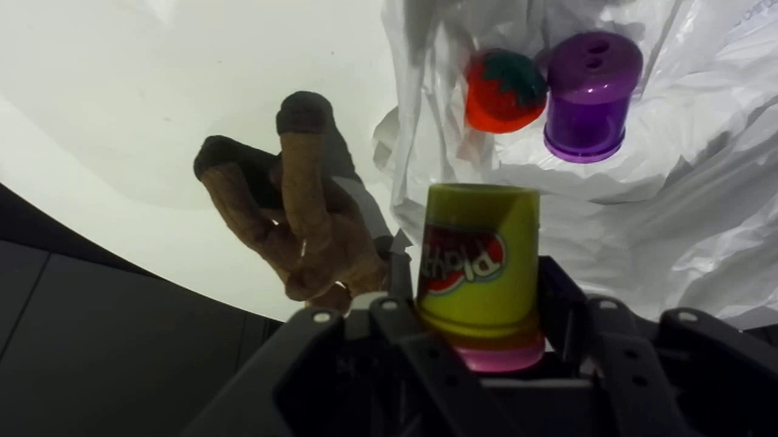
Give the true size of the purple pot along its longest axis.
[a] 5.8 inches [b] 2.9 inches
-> b
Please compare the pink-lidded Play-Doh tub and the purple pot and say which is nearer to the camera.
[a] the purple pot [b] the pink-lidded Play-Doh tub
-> b
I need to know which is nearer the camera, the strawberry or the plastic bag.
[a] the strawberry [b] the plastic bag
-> a
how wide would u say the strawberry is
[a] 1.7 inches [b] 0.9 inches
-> a
